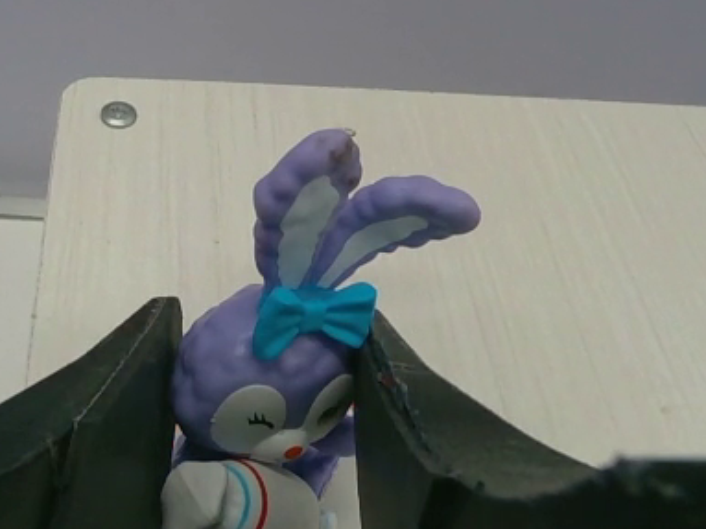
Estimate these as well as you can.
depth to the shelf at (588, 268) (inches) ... 10
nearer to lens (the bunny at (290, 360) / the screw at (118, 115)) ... bunny
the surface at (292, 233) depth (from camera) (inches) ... 4
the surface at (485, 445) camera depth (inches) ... 3
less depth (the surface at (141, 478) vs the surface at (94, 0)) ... surface at (141, 478)
